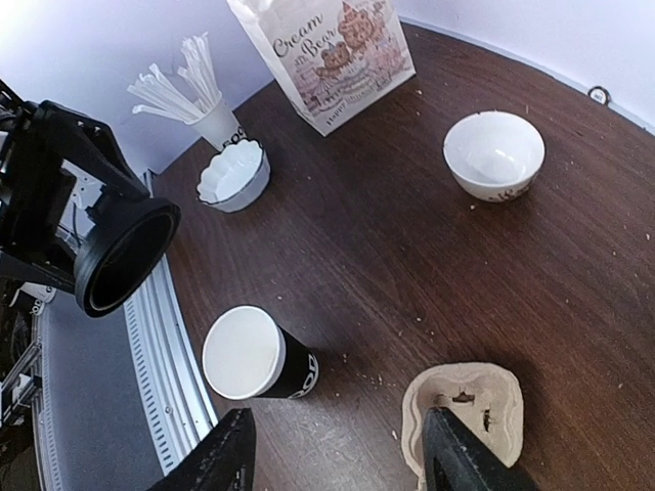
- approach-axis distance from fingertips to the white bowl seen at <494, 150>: 34.5cm
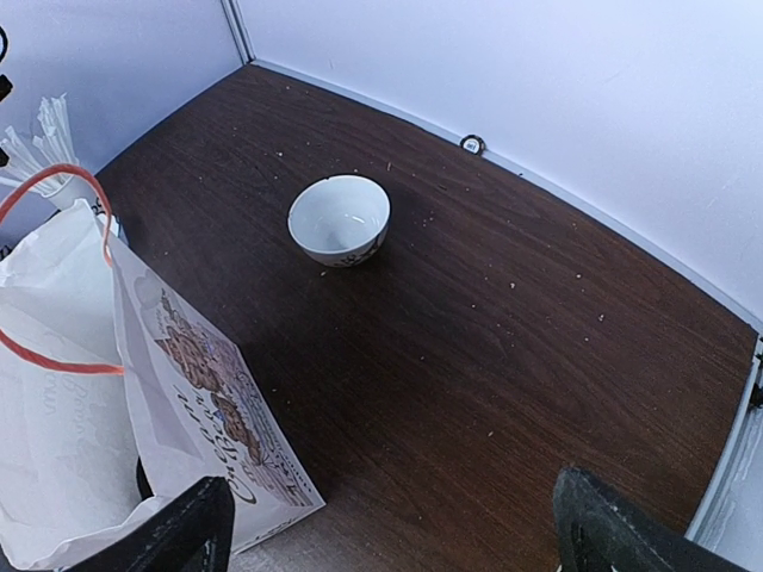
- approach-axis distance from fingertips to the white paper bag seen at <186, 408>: 9.8cm
